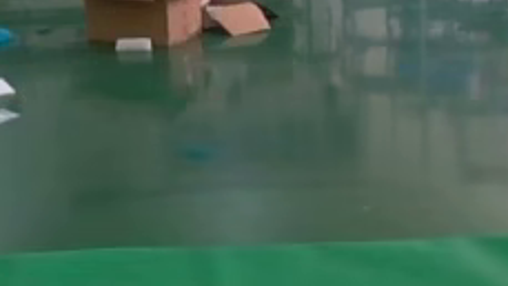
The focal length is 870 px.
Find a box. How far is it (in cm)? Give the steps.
Position in the image: (134, 1)
Opposite edges: (86, 6), (201, 1)
Size in pixels = √((201 − 86)² + (6 − 1)²) = 115 px
True size ≈ 57.7 cm
Distance from the camera = focal length × true size ÷ size in pixels = 870 × 57.7 ÷ 115 = 436.5 cm
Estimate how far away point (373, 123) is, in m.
3.493
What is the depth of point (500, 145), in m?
3.245
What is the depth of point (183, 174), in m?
3.024
